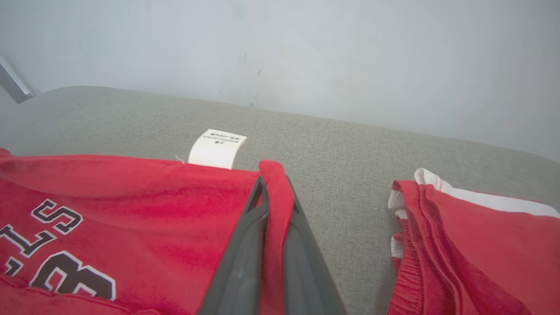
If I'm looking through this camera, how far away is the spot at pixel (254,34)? It's 447 mm away.
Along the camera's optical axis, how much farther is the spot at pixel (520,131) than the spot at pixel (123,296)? Looks like 249 mm.
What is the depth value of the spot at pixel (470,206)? 165 mm from the camera.
